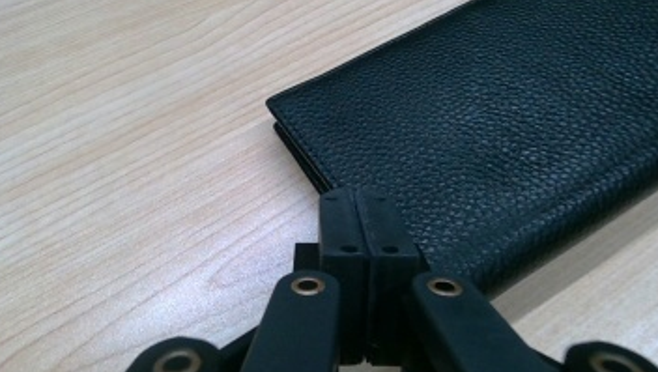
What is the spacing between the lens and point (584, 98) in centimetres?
11.8

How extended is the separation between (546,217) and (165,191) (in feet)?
0.392

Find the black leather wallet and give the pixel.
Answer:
[516, 114]

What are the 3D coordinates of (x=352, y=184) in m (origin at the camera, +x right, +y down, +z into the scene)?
(0.006, 0.000, 0.110)

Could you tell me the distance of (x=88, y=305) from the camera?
4.78 inches

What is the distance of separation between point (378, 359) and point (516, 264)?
0.130ft

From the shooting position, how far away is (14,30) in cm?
20.8

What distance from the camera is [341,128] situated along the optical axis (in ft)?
0.416

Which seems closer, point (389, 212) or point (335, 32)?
point (389, 212)

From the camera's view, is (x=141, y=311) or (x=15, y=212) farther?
(x=15, y=212)

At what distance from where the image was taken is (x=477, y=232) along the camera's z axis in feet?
0.314

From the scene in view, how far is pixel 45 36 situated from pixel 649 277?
0.271 m

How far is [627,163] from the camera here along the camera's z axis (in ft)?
0.334

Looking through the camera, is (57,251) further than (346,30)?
No

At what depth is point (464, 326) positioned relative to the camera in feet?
0.198

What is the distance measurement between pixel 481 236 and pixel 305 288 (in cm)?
4.6

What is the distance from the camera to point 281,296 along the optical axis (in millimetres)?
66

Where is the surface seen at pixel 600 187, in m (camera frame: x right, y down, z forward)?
(0.065, 0.000, 0.099)
